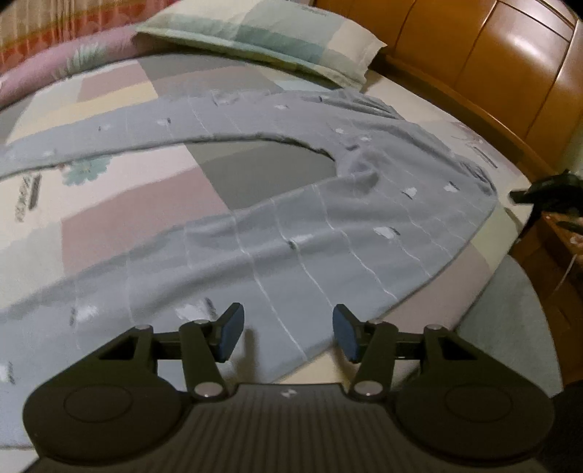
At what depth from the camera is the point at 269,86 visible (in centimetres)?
48.5

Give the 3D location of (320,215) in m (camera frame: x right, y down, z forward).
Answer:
(0.031, -0.030, 0.266)

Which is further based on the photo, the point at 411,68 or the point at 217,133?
the point at 411,68

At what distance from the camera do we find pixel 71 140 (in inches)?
11.69

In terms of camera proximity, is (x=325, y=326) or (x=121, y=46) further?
(x=121, y=46)

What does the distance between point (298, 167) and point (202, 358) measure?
27.4 cm

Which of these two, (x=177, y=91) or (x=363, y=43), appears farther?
(x=363, y=43)

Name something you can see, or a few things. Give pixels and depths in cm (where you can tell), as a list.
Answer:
- patchwork sheet (153,203): 24.7 cm
- pink quilt (54,66)
- wooden headboard (491,62)
- checked pillow (262,36): 52.4 cm

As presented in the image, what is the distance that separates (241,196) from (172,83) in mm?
388

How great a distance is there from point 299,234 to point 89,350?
0.204 meters

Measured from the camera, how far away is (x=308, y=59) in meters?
0.519

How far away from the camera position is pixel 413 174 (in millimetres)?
353

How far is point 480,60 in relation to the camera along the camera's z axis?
495mm

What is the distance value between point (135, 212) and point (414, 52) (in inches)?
36.08

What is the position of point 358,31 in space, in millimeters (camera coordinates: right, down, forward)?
(185, -571, 544)

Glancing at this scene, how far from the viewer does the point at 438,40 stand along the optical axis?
0.570m

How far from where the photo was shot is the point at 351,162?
0.323 metres

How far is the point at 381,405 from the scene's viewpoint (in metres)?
0.053
